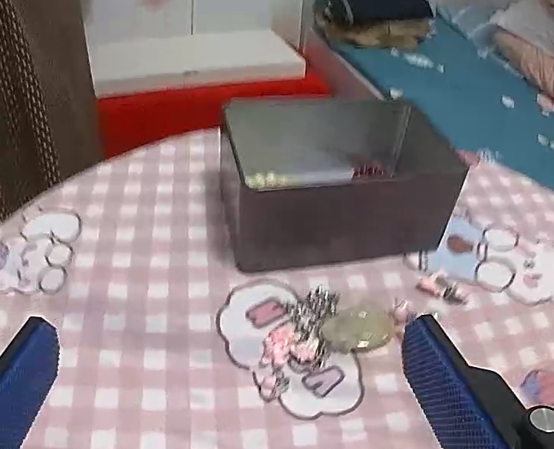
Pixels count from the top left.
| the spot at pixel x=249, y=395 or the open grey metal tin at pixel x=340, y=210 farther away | the open grey metal tin at pixel x=340, y=210 |
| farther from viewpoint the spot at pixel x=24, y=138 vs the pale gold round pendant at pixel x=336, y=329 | the spot at pixel x=24, y=138 |
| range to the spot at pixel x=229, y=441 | 0.214 m |
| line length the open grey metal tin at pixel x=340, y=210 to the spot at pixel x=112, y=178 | 0.184 m |
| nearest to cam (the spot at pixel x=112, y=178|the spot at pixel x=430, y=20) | the spot at pixel x=112, y=178 |
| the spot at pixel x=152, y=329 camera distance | 0.257 m |
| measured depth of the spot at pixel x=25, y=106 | 0.656 m |
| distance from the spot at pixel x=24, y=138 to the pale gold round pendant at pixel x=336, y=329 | 0.643 m |
